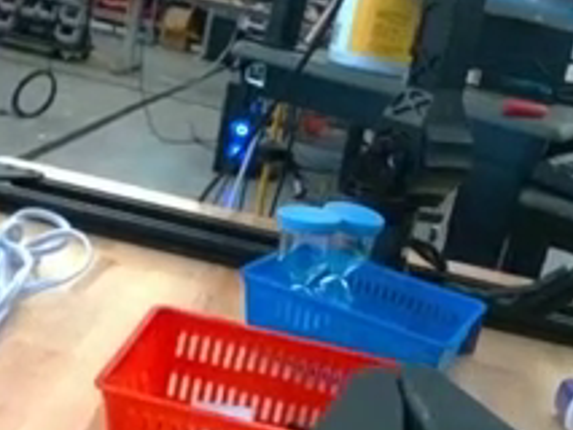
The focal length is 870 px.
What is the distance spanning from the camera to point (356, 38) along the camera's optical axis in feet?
3.706

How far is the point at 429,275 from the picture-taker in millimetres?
779

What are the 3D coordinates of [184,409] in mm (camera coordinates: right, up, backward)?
(-46, -88, -391)

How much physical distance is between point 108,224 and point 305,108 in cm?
44.3

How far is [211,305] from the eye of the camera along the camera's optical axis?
66.1 cm

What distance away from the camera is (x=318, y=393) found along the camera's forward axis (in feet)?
1.608

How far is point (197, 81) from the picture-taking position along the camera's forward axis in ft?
17.829

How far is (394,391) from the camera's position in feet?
0.311

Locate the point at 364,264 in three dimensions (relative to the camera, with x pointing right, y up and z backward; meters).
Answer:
(0.059, -0.038, -0.652)

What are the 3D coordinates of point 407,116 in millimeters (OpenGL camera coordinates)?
(98, 78, -702)

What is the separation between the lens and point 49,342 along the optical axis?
0.548 meters

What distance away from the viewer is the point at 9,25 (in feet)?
17.005

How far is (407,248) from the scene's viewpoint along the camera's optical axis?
752 mm
